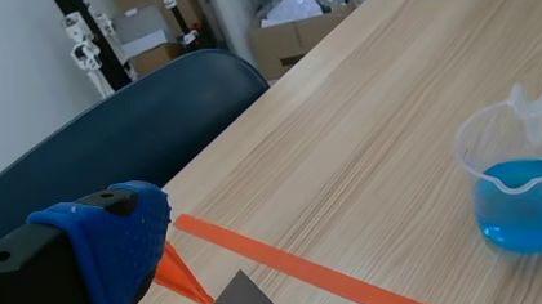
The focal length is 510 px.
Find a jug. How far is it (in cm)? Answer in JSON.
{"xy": [524, 151], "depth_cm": 40.5}
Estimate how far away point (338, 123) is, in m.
0.587
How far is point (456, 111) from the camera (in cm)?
53.8
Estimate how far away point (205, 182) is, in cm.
58.0
